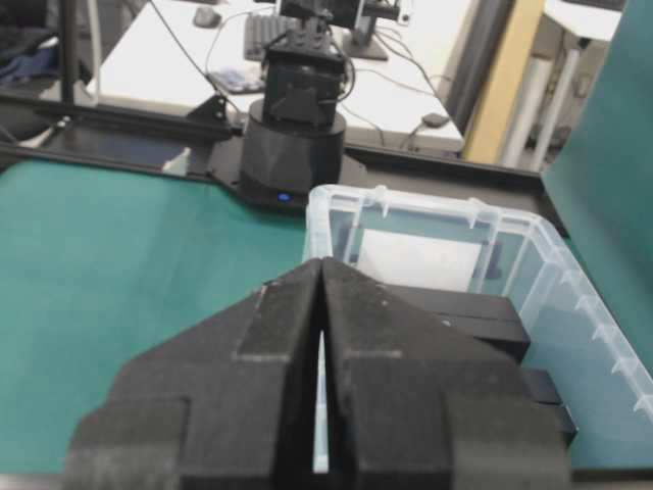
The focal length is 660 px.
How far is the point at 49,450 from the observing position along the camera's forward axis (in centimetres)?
44.5

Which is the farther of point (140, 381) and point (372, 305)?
point (372, 305)

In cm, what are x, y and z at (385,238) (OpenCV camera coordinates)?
(4.9, -1.2, 51.2)

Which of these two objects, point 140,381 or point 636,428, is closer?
point 140,381

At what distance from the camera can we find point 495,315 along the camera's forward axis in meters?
0.479

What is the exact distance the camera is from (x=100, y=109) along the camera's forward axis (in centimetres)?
89.2

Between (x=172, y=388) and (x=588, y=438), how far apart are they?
37.1 centimetres

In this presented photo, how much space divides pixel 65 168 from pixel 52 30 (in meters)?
1.098

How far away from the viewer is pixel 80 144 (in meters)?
0.839

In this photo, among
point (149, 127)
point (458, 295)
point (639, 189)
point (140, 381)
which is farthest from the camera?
point (149, 127)

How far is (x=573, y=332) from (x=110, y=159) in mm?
582

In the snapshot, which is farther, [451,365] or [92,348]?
[92,348]

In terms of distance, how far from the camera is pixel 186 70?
1186 mm

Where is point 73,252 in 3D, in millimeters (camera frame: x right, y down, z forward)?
(-243, -1, 648)

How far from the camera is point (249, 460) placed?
7.9cm

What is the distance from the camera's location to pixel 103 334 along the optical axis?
557mm

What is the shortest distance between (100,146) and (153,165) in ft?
0.272

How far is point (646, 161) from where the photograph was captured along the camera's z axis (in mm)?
667

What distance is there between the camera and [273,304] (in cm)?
11.8

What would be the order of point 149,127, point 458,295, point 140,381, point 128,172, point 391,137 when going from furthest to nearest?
point 391,137 → point 149,127 → point 128,172 → point 458,295 → point 140,381

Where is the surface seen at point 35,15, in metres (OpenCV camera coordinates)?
(-0.736, -0.609, 1.697)

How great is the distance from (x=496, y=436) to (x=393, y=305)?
40 millimetres

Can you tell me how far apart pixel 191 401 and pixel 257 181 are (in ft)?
2.303
